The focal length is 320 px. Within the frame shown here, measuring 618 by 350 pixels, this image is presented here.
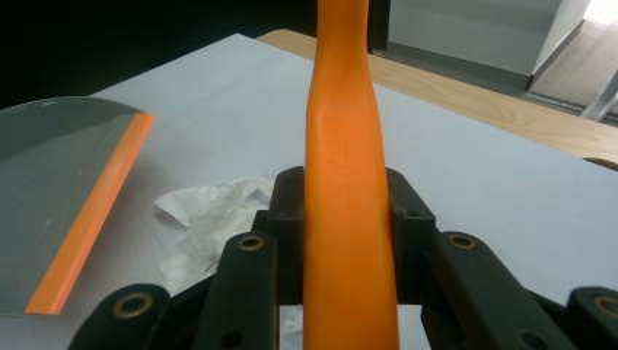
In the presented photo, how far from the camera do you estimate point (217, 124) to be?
1.185 feet

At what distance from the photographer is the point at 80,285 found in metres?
0.232

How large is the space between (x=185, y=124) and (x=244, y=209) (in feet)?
0.672

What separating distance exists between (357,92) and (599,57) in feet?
6.908

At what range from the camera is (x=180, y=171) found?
0.311 m

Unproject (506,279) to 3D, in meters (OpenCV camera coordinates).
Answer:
(0.037, 0.019, 0.059)

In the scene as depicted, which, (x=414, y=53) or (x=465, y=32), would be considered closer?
(x=465, y=32)

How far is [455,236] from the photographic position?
7.3 cm

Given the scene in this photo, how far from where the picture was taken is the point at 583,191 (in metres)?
0.248

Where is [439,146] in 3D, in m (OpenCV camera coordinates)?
(0.125, -0.027, 0.301)

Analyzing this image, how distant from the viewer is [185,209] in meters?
0.254

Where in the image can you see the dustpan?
(59, 197)

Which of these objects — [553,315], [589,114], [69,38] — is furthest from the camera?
[589,114]

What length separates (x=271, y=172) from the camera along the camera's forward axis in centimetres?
29.8

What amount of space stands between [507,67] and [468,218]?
1549mm

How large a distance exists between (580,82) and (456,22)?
0.617m

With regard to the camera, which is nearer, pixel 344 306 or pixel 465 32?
pixel 344 306

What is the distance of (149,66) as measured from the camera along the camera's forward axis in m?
0.497

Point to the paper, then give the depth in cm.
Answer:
(212, 210), 19.9 cm
